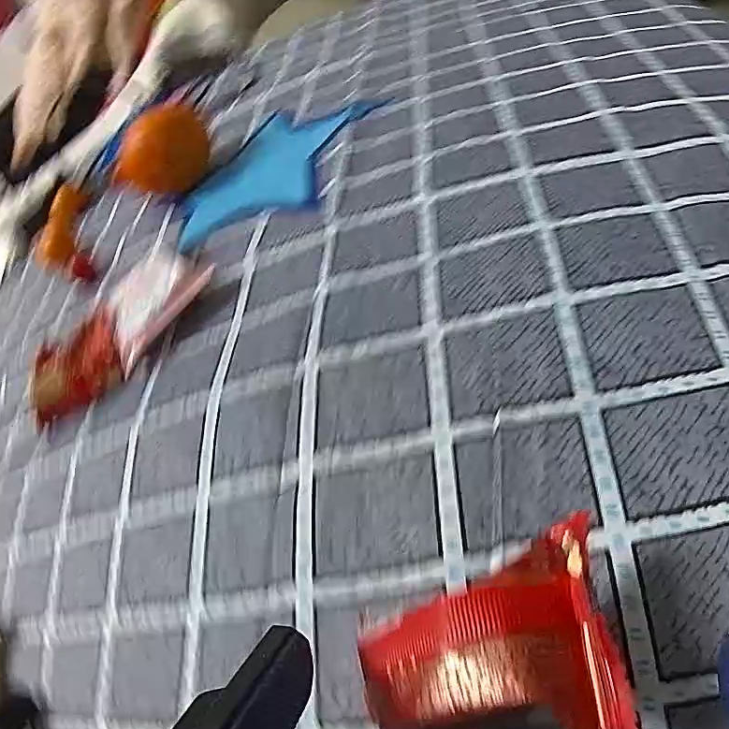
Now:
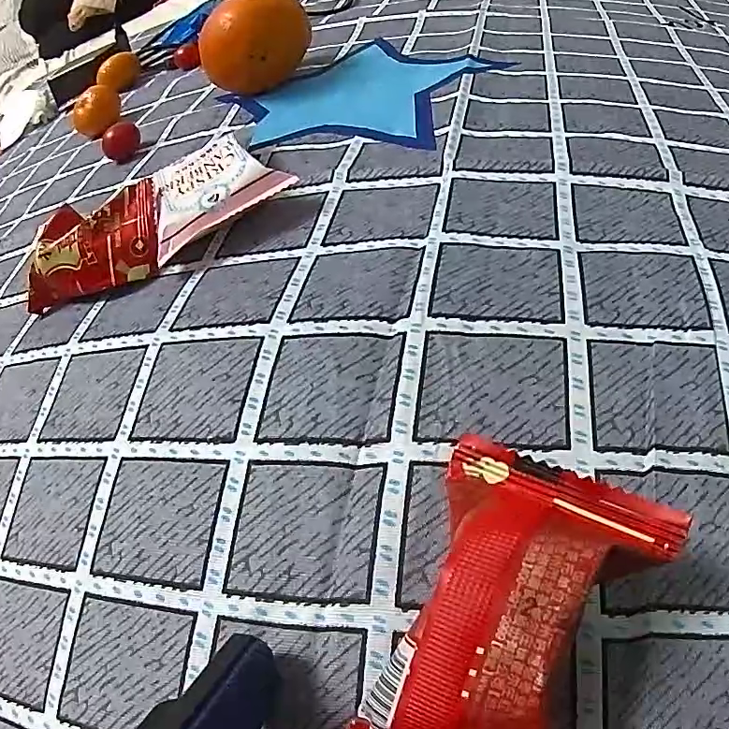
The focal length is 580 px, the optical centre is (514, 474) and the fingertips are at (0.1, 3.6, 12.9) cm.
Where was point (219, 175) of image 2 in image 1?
[158, 282]
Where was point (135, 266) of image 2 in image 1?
[110, 373]
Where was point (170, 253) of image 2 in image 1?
[133, 359]
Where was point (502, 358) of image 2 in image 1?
[375, 371]
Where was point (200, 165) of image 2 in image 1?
[143, 277]
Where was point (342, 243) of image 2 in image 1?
[258, 308]
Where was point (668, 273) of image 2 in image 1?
[514, 254]
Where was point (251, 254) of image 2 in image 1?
[194, 337]
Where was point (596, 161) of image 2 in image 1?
[455, 171]
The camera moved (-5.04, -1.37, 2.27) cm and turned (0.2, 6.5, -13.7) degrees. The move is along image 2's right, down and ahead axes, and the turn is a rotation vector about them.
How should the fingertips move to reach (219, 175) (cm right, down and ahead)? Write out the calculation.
Match in image 1: (158, 282)
Lens distortion: too large to triangulate
Depth by eye ~ 17.3 cm
Right of the camera ~ -10.9 cm
Down from the camera ~ -11.1 cm
Offset = (right, down, depth) - fingertips = (-10.9, -11.1, 17.3) - (0.1, 3.6, 12.9) = (-11.0, -14.7, 4.4) cm
Would closing now pinch that exact spot? no
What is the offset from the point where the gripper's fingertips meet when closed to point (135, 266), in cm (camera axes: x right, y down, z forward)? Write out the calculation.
Match in image 1: (110, 373)
Lens distortion: too large to triangulate
Depth by eye ~ 16.4 cm
Right of the camera ~ -13.5 cm
Down from the camera ~ -7.4 cm
Offset = (right, down, depth) - fingertips = (-13.5, -7.4, 16.4) - (0.1, 3.6, 12.9) = (-13.6, -11.0, 3.5) cm
Would closing now pinch that exact spot? no
